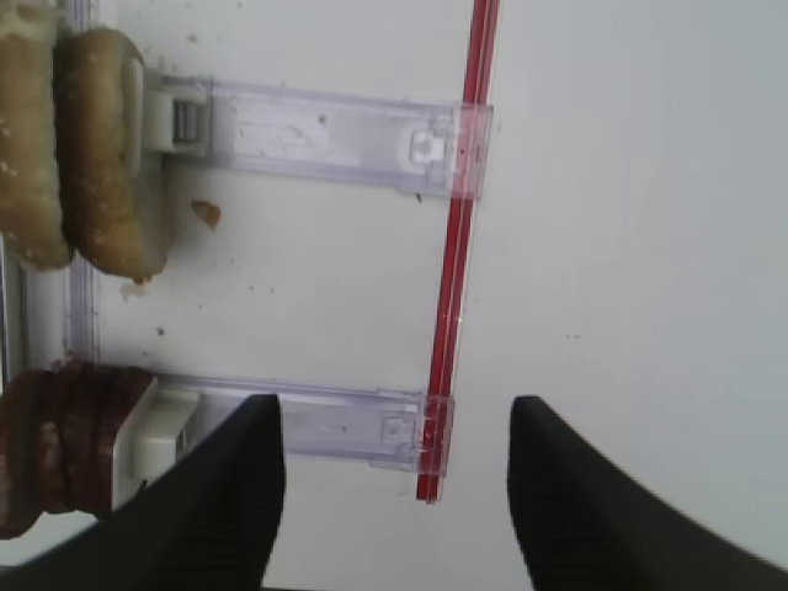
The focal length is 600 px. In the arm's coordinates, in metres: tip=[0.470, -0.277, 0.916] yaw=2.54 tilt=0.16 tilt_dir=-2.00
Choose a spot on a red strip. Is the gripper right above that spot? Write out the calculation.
Red strip: pixel (456, 259)
Where the gripper would land: (403, 274)
Error right in the picture ≈ 0.023 m
Error up in the picture ≈ 0.007 m
Picture right, in the arm's axes = (cos(yaw), sin(yaw)) = (cos(2.54), sin(2.54)) = (-0.824, 0.566)
Picture up, in the arm's axes = (-sin(yaw), cos(yaw)) = (-0.566, -0.824)
Move = error right × picture right + error up × picture up = 0.023 × (-0.824, 0.566) + 0.007 × (-0.566, -0.824) = (-0.023, 0.007) m
Target = tip + move = (0.470, -0.277) + (-0.023, 0.007) = (0.447, -0.270) m
Length of the move = √((-0.023)² + 0.007²) = 0.024 m
Lined up (within 0.02 m)? 0.024 ≥ 0.02, so no
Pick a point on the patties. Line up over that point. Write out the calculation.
Patties: pixel (56, 445)
Where the gripper would land: (403, 274)
Error right in the picture ≈ -0.127 m
Error up in the picture ≈ -0.052 m
Picture right, in the arm's axes = (cos(yaw), sin(yaw)) = (cos(2.54), sin(2.54)) = (-0.824, 0.566)
Picture up, in the arm's axes = (-sin(yaw), cos(yaw)) = (-0.566, -0.824)
Move = error right × picture right + error up × picture up = -0.127 × (-0.824, 0.566) + (-0.052) × (-0.566, -0.824) = (0.134, -0.029) m
Target = tip + move = (0.470, -0.277) + (0.134, -0.029) = (0.604, -0.306) m
Length of the move = √(0.134² + (-0.029)²) = 0.137 m
Lined up already (within 0.02 m)? 0.137 ≥ 0.02, so no
